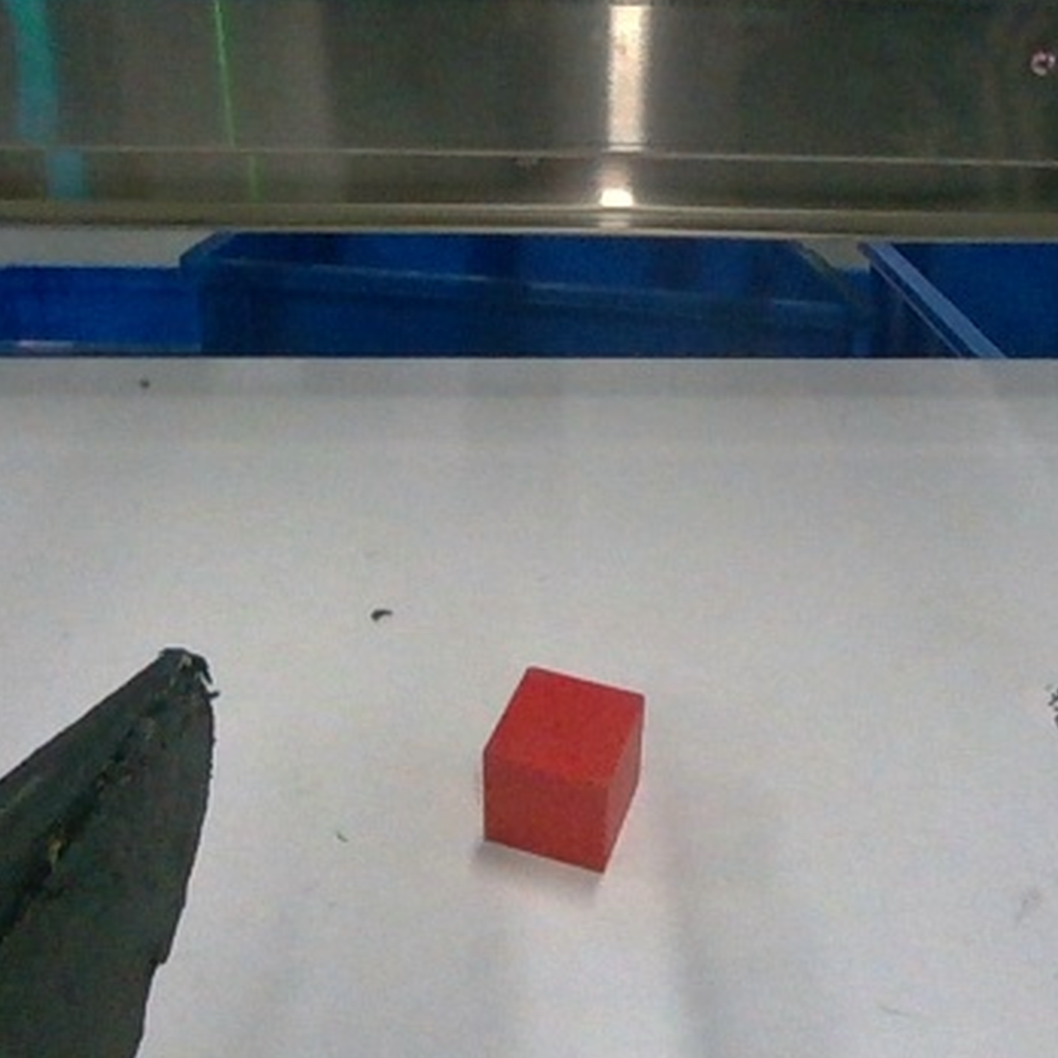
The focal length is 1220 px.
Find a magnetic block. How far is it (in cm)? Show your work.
Location: (563, 752)
Edge pixels: (535, 854), (585, 681)
Span in pixels = sqrt((585 - 535)**2 + (854 - 681)**2) = 180 px
Real span ~ 4.7 cm
Depth = focal length * real span / span in pixels = 1220 * 4.7 / 180 = 31.9 cm
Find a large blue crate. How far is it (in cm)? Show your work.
Location: (281, 293)
Edge pixels: (202, 294), (852, 294)
Span in pixels = 852 - 202 = 650 px
Real span ~ 44.5 cm
Depth = focal length * real span / span in pixels = 1220 * 44.5 / 650 = 83.5 cm
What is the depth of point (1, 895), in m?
0.072
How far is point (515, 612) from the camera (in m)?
0.415
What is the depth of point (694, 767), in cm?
35.5
